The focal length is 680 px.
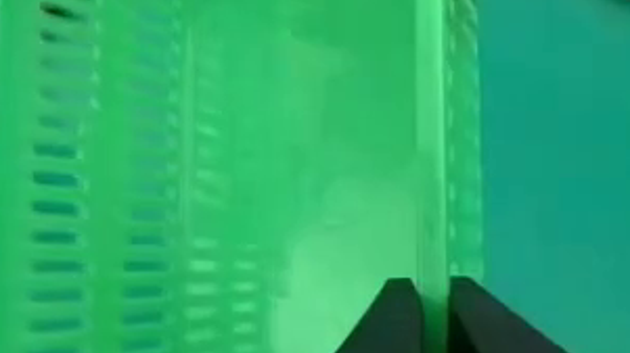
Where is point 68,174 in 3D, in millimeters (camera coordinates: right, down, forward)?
(-64, 0, 182)

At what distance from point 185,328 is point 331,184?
0.06 meters

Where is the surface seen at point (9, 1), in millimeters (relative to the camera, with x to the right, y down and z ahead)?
(-75, -43, 172)

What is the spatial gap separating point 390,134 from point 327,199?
25 mm

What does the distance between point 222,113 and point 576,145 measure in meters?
0.27

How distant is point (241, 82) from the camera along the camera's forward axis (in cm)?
20.8

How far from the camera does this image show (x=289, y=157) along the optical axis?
199mm

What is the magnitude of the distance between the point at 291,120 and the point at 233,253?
0.141ft

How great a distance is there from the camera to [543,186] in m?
0.39

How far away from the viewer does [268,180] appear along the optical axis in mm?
201

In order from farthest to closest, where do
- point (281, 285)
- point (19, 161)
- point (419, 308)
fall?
1. point (281, 285)
2. point (19, 161)
3. point (419, 308)

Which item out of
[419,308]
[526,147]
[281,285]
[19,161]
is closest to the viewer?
[419,308]

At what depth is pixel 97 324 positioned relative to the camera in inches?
7.17

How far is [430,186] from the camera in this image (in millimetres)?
104

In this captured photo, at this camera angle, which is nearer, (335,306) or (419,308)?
(419,308)

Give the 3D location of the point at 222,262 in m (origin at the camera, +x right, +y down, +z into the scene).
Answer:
(-0.027, 0.025, 0.201)

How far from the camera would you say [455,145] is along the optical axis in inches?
4.64

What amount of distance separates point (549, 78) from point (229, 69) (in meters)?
0.28

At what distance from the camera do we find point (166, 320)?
196 mm

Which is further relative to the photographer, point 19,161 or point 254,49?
point 254,49

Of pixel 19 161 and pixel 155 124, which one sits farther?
pixel 155 124

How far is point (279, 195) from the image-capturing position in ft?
0.65
